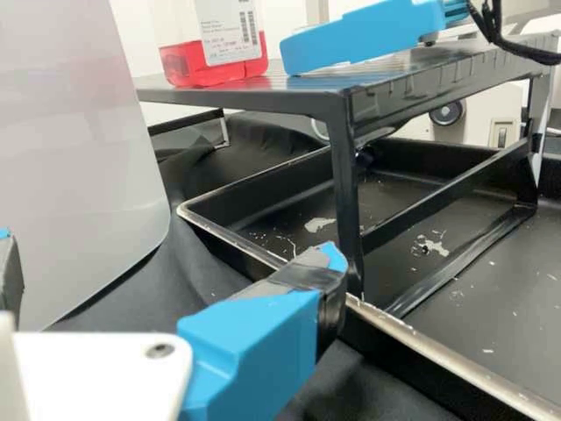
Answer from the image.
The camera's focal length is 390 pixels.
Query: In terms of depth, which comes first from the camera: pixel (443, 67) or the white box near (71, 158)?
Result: Pixel (443, 67)
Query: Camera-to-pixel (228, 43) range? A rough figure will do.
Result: 299mm
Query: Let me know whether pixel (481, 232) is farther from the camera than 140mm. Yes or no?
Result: Yes
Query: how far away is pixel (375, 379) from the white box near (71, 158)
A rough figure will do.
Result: 258mm
